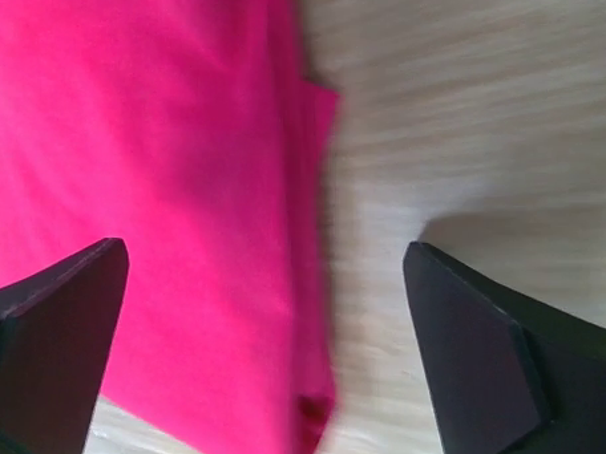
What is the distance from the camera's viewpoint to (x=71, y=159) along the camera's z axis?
0.611ft

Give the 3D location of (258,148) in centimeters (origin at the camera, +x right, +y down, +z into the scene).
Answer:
(-1.3, -2.3, 14.7)

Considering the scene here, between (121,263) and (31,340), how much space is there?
0.185ft

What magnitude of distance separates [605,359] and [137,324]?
0.556 feet

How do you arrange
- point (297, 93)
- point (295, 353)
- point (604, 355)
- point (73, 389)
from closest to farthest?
point (604, 355) < point (73, 389) < point (297, 93) < point (295, 353)

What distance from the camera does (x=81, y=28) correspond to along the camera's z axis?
6.19 inches

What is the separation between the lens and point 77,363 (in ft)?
0.38

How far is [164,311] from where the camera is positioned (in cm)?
19.2

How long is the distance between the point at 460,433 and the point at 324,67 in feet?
0.32

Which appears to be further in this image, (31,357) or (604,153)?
(604,153)

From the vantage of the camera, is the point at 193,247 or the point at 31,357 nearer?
the point at 31,357

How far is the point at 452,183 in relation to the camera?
14.0 centimetres

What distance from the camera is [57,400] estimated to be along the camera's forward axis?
0.10 meters

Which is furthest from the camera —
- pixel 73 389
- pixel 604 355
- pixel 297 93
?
pixel 297 93

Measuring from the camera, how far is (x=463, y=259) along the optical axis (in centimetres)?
14.8

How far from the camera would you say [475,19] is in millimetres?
120

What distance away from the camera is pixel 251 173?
0.496ft

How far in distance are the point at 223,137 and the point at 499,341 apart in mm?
92

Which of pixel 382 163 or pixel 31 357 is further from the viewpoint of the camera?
pixel 382 163

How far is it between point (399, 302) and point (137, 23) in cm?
11.6

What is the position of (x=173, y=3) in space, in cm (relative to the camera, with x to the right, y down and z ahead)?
(-3.5, -6.1, 13.6)

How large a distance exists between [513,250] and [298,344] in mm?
73

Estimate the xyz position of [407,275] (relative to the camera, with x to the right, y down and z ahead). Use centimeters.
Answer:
(3.0, 1.4, 15.6)
